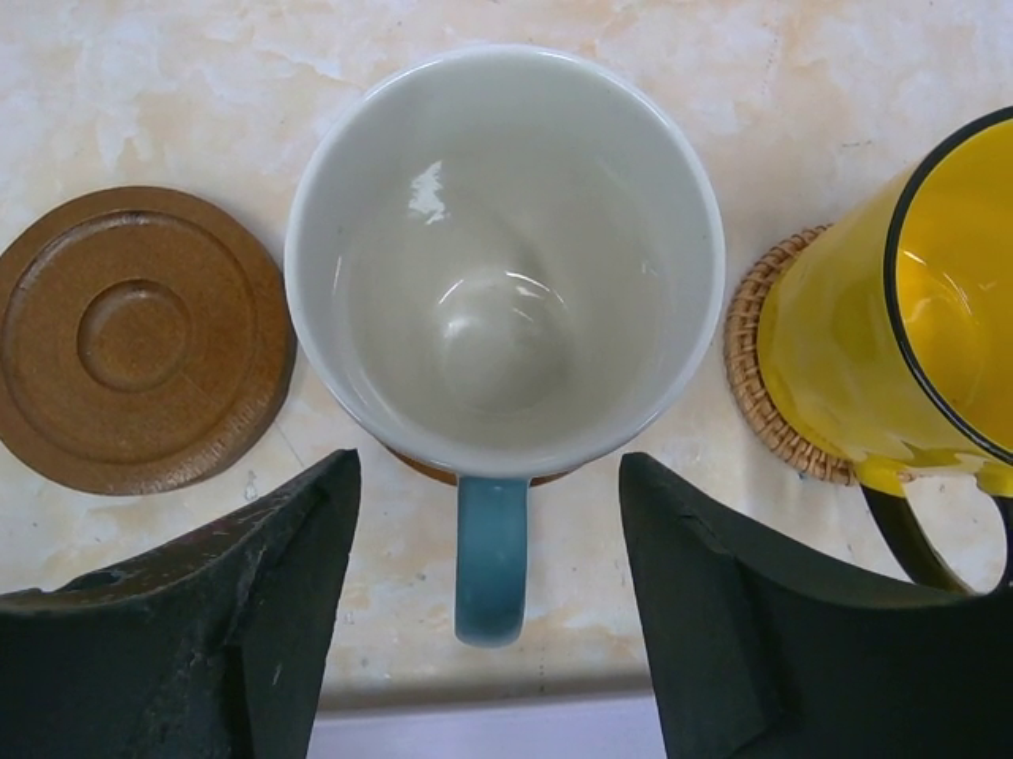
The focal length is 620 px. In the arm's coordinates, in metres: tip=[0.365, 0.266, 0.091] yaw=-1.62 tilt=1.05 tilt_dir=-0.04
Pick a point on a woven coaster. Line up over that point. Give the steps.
Woven coaster: pixel (779, 435)
Going straight down, the gripper lands at: (490, 468)
Gap right in the image ≈ 0.099 m
Gap up in the image ≈ 0.016 m
Image right, in the arm's axes = (cos(yaw), sin(yaw)) = (cos(-1.62), sin(-1.62)) = (-0.049, -0.999)
Image up, in the arm's axes = (-sin(yaw), cos(yaw)) = (0.999, -0.049)
Move = gap right × image right + gap up × image up = 0.099 × (-0.049, -0.999) + 0.016 × (0.999, -0.049) = (0.011, -0.100) m
Goal = tip + move = (0.365, 0.266) + (0.011, -0.100) = (0.376, 0.166) m
Length of the move = √(0.011² + (-0.100)²) = 0.101 m
Lined up to begin with (within 0.02 m)? 0.101 ≥ 0.02, so no
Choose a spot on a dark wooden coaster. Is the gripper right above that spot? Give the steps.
Dark wooden coaster: pixel (149, 343)
Going straight down, the gripper lands at: (490, 468)
Gap right in the image ≈ -0.122 m
Gap up in the image ≈ 0.045 m
Image right, in the arm's axes = (cos(yaw), sin(yaw)) = (cos(-1.62), sin(-1.62)) = (-0.049, -0.999)
Image up, in the arm's axes = (-sin(yaw), cos(yaw)) = (0.999, -0.049)
Move = gap right × image right + gap up × image up = -0.122 × (-0.049, -0.999) + 0.045 × (0.999, -0.049) = (0.051, 0.120) m
Goal = tip + move = (0.365, 0.266) + (0.051, 0.120) = (0.416, 0.386) m
Length of the move = √(0.051² + 0.120²) = 0.130 m
Lined up (within 0.02 m)? 0.130 ≥ 0.02, so no
